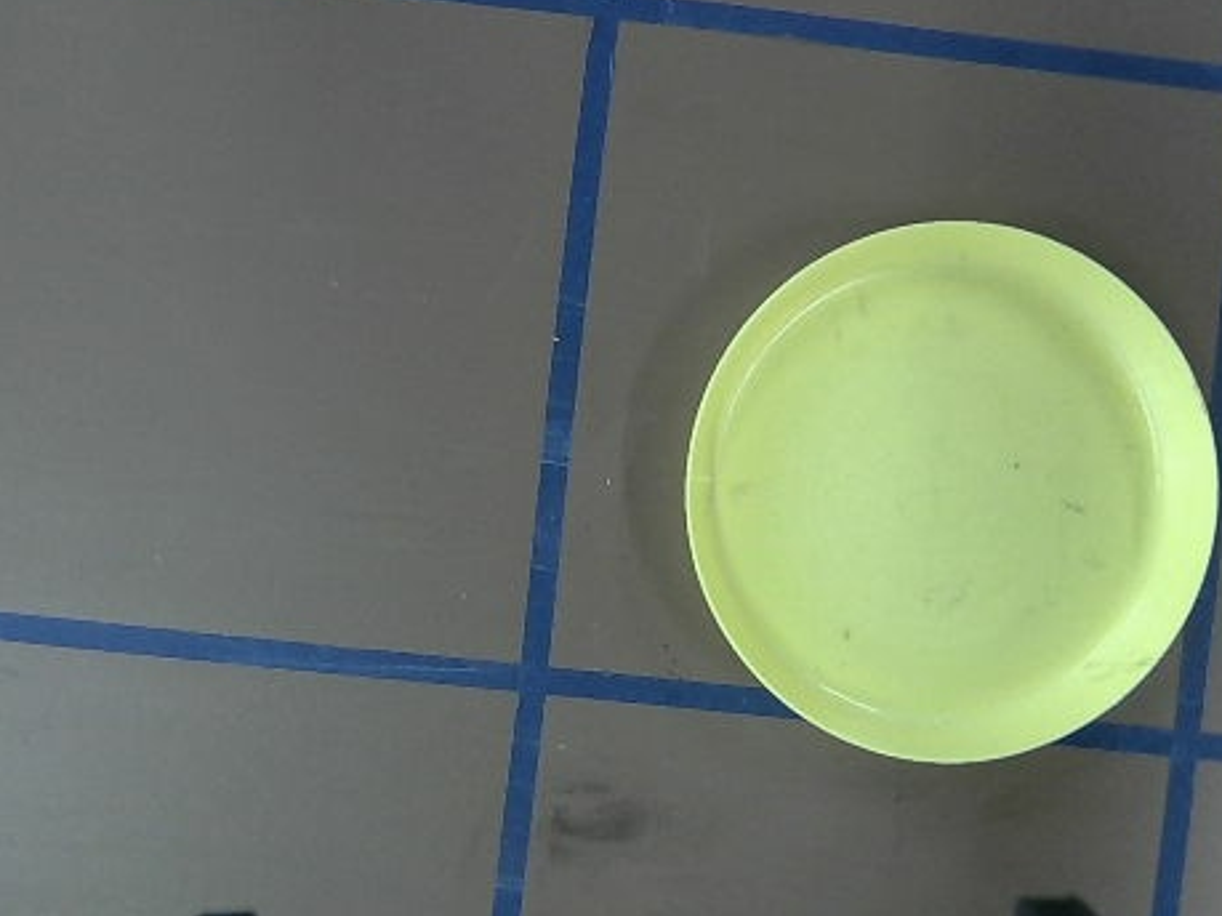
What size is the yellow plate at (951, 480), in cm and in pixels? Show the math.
True size ≈ 18.5 cm
Edges: (951, 222), (951, 760)
Size in pixels = 760 − 222 = 538 px
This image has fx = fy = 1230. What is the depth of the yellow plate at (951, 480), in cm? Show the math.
Distance = focal length × true size ÷ size in pixels = 1230 × 18.5 ÷ 538 = 42.3 cm
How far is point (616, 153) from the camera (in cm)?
42.8
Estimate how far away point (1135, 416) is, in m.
0.430
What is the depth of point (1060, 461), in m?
0.433
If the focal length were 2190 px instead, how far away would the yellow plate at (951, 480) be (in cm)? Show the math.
Distance = focal length × true size ÷ size in pixels = 2190 × 18.5 ÷ 538 = 75.3 cm
